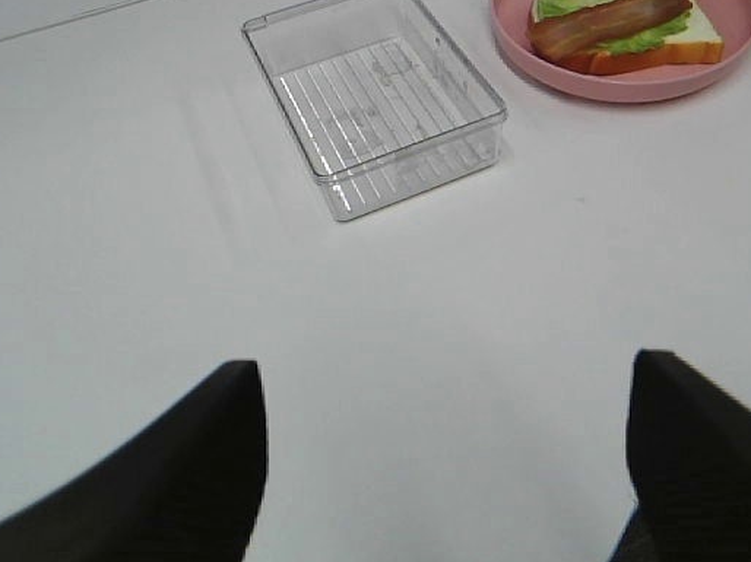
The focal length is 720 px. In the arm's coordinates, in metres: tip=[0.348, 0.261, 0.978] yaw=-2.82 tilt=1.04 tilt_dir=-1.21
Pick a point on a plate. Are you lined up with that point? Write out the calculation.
Plate: at (634, 89)
Where the gripper would land if lowered straight down: below the picture
Offset right in the picture ≈ 0.129 m
Offset up in the picture ≈ 0.340 m
Picture right, in the arm's axes = (cos(yaw), sin(yaw)) = (cos(-2.82), sin(-2.82)) = (-0.949, -0.316)
Picture up, in the arm's axes = (-sin(yaw), cos(yaw)) = (0.316, -0.949)
Move = offset right × picture right + offset up × picture up = 0.129 × (-0.949, -0.316) + 0.340 × (0.316, -0.949) = (-0.015, -0.363) m
New position = tip + move = (0.348, 0.261) + (-0.015, -0.363) = (0.333, -0.102) m
Length of the move = √((-0.015)² + (-0.363)²) = 0.363 m
Lined up (within 0.02 m)? 0.363 ≥ 0.02, so no
